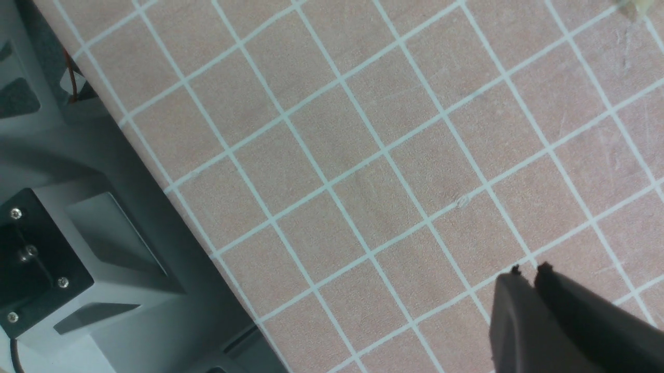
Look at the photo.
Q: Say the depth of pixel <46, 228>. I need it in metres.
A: That's 0.297 metres.
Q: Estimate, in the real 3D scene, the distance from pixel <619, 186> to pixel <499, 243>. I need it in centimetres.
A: It's about 7.6 centimetres.
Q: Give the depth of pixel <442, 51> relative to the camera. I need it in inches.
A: Maybe 10.9 inches.
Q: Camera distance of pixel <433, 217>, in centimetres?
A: About 28.3 centimetres.
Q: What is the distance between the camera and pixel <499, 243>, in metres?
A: Pixel <499, 243> sits about 0.282 metres away.
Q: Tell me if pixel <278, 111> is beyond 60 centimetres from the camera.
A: no
